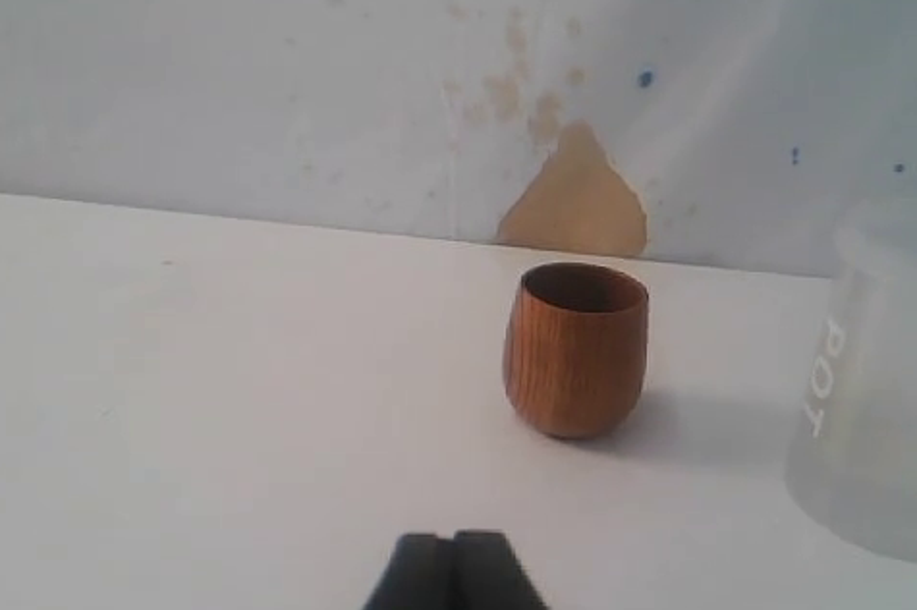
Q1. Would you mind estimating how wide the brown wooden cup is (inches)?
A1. About 2.8 inches.

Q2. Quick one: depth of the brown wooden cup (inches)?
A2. Roughly 18.2 inches.

